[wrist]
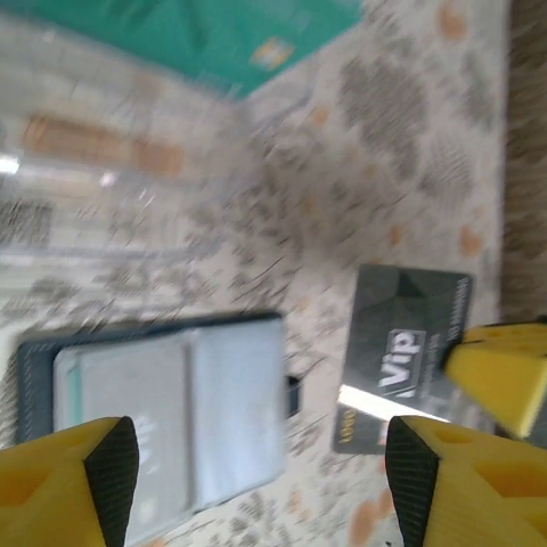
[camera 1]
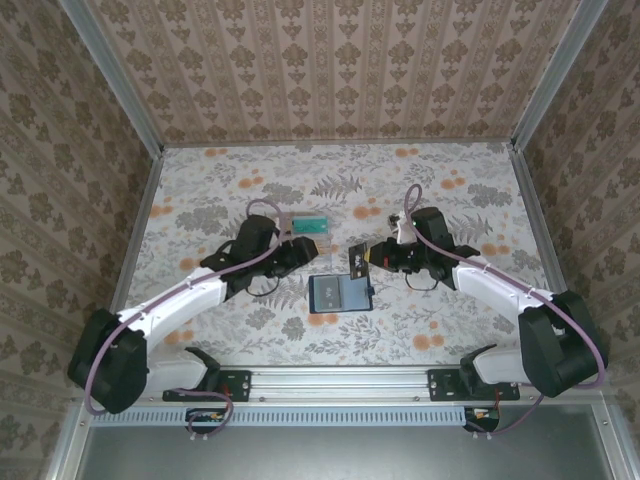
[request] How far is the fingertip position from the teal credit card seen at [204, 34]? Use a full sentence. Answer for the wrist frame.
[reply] The teal credit card seen at [204, 34] is located 10.5 centimetres from the end effector's fingertips.
